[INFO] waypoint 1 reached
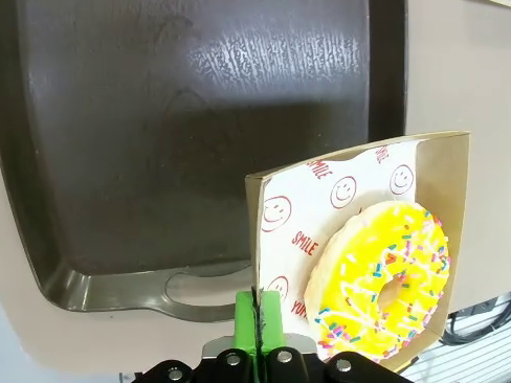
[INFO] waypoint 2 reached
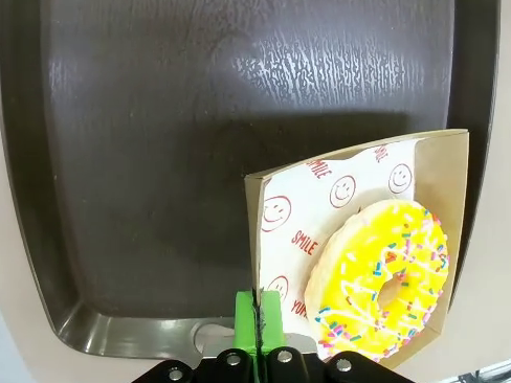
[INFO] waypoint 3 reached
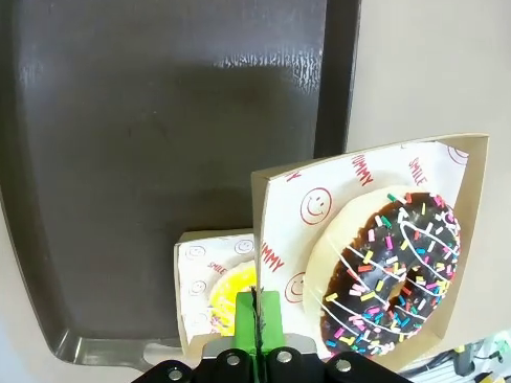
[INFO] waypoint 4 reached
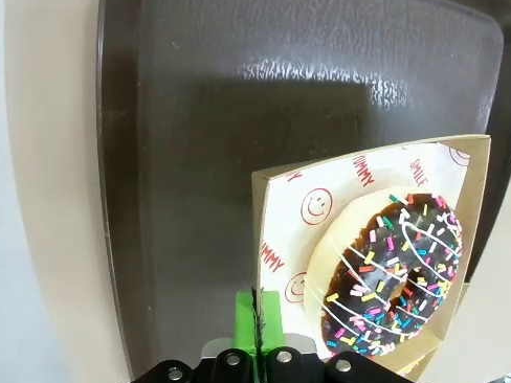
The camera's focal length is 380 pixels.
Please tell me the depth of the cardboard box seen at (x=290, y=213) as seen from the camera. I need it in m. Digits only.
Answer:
0.156
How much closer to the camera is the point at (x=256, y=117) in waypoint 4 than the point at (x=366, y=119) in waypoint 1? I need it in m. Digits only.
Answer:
0.047
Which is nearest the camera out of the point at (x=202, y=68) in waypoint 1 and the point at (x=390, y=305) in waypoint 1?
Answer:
point at (x=390, y=305) in waypoint 1
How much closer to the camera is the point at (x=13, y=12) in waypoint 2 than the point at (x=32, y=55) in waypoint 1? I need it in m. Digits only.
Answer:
0.052
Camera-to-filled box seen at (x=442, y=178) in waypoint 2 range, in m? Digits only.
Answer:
0.190
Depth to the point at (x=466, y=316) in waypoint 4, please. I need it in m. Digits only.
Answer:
0.368
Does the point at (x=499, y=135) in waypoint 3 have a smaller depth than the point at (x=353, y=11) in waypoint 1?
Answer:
Nope
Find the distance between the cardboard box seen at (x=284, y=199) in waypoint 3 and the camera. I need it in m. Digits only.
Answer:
0.150
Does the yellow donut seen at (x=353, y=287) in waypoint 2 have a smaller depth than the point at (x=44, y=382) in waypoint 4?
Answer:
Yep
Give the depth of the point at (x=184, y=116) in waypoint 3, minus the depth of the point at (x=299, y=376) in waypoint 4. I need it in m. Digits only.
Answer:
0.205
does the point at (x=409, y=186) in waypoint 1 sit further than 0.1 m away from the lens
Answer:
Yep
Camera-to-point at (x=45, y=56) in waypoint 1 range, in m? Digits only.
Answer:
0.223
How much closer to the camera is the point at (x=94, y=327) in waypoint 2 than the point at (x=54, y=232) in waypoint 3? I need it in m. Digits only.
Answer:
0.061
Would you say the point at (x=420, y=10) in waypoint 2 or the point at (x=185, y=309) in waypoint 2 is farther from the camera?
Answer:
point at (x=185, y=309) in waypoint 2
